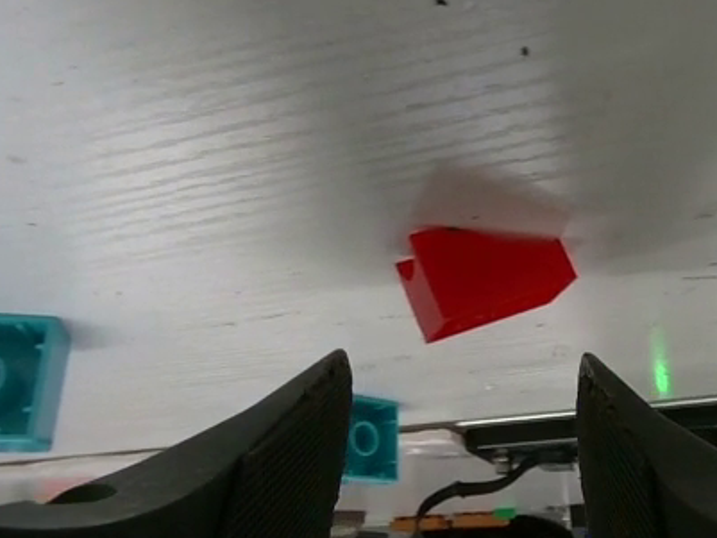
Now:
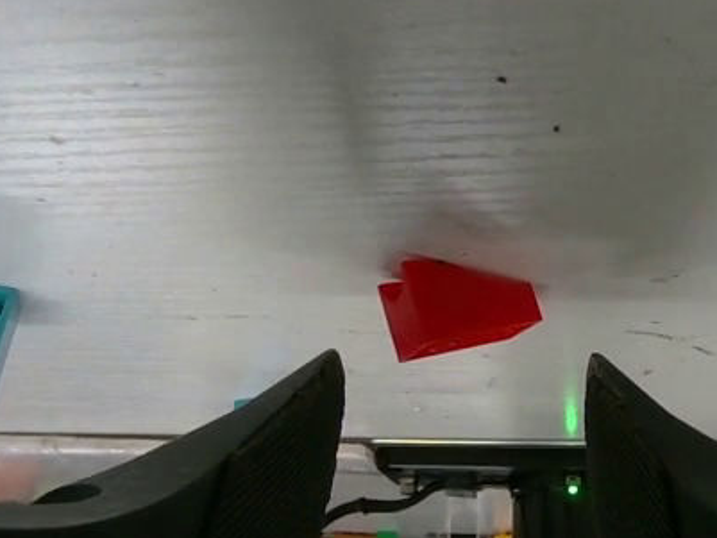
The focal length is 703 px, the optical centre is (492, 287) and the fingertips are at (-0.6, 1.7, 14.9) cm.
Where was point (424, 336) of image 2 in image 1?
[442, 313]
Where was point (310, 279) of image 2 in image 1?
[330, 267]
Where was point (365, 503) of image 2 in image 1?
[461, 486]
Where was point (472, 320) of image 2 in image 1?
[497, 289]
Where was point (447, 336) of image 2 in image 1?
[471, 310]
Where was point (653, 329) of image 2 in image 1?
[714, 272]
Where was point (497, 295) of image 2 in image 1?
[521, 257]
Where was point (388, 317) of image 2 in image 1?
[409, 297]
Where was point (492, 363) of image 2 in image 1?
[550, 331]
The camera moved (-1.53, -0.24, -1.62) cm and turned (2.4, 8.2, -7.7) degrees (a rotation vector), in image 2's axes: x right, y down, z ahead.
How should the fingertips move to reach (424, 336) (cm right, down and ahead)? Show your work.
In image 1: (442, 313)
Lens distortion: small
Corrected for the turn = (442, 313) rotated by (-2.4, -8.2, 7.7) degrees = (334, 329)
Parallax in x = 334 - 424 = -90 px
Pixels from centre = 334 - 492 = -158 px
Depth = (focal length · move right - pixels from centre · move ahead) / parallax = (703 · (-1.53) - (-158) · (-1.62)) / (-90) = (-1075.59 - 255.96) / (-90) = -1331.55 / (-90) = 14.8 cm
Right of the camera = (x - centre x) · depth / focal length = (424 - 492) · 14.8 / 703 = -1.4 cm
Down from the camera = (y - centre y) · depth / focal length = (336 - 287) · 14.8 / 703 = 1.0 cm
From the fingertips = (right, down, depth) - fingertips = (-1.4, 1.0, 14.8) - (-0.6, 1.7, 14.9) = (-0.8, -0.7, -0.1) cm
Would closing now pinch that exact spot? yes
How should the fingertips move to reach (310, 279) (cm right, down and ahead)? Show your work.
In image 1: (330, 267)
Lens distortion: small
Corrected for the turn = (330, 267) rotated by (-2.4, -8.2, 7.7) degrees = (223, 267)
Parallax in x = 223 - 310 = -87 px
Pixels from centre = 223 - 492 = -269 px
Depth = (focal length · move right - pixels from centre · move ahead) / parallax = (703 · (-1.53) - (-269) · (-1.62)) / (-87) = (-1075.59 - 435.78) / (-87) = -1511.37 / (-87) = 17.4 cm
Right of the camera = (x - centre x) · depth / focal length = (310 - 492) · 17.4 / 703 = -4.5 cm
Down from the camera = (y - centre y) · depth / focal length = (279 - 287) · 17.4 / 703 = -0.2 cm
From the fingertips = (right, down, depth) - fingertips = (-4.5, -0.2, 17.4) - (-0.6, 1.7, 14.9) = (-3.9, -1.9, 2.5) cm
Would closing now pinch that exact spot? no
